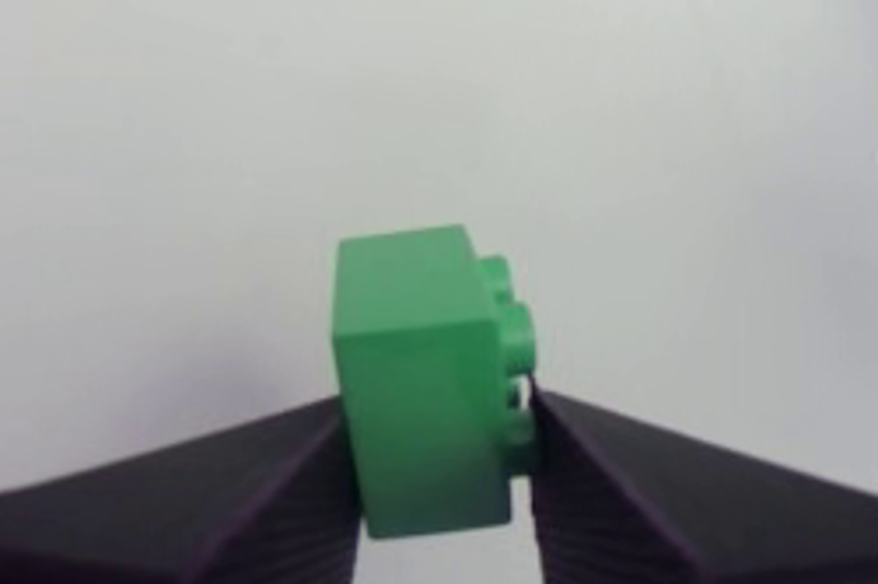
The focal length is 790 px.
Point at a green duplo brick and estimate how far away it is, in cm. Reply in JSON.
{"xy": [425, 372], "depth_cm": 9.5}
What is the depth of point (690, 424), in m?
0.181
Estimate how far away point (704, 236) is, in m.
0.177
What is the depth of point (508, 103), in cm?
17.4
